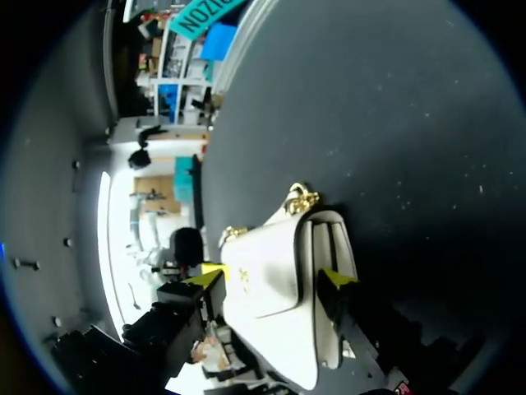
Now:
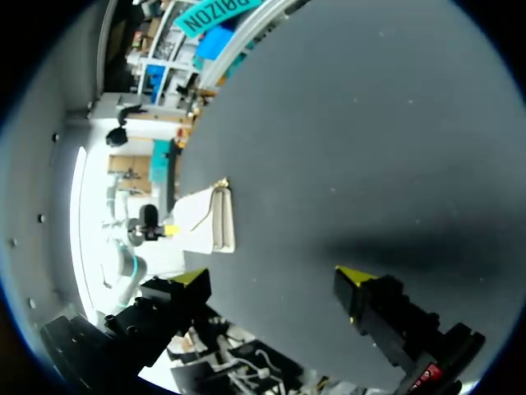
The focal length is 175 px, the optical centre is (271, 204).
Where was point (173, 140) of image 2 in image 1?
[195, 156]
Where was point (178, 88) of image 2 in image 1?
[193, 102]
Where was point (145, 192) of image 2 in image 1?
[172, 212]
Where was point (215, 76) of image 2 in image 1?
[227, 79]
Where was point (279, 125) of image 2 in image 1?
[329, 83]
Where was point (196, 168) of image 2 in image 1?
[216, 180]
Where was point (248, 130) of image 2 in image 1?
[275, 109]
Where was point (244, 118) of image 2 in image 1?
[266, 97]
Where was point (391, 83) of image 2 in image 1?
out of view
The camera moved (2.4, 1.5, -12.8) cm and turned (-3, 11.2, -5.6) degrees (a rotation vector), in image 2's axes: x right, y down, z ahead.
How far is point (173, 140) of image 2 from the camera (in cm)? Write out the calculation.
Same point in image 1: (195, 156)
Lens distortion: too large to triangulate
Estimated depth ≈ 136.8 cm
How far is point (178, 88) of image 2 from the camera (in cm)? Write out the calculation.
Same point in image 1: (193, 102)
Lens distortion: too large to triangulate
Estimated depth ≈ 141.8 cm
